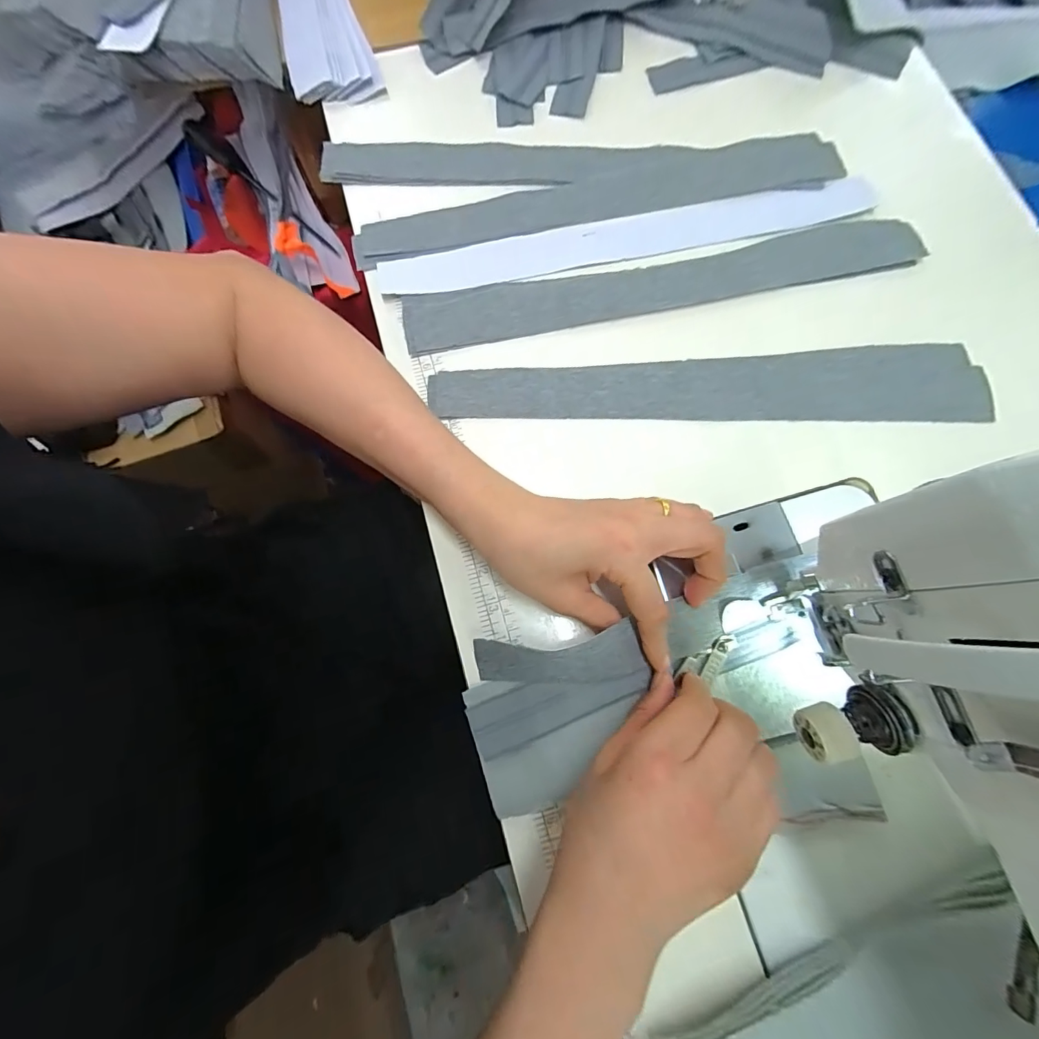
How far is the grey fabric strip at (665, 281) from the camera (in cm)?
34.5
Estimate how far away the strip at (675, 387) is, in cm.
32.4
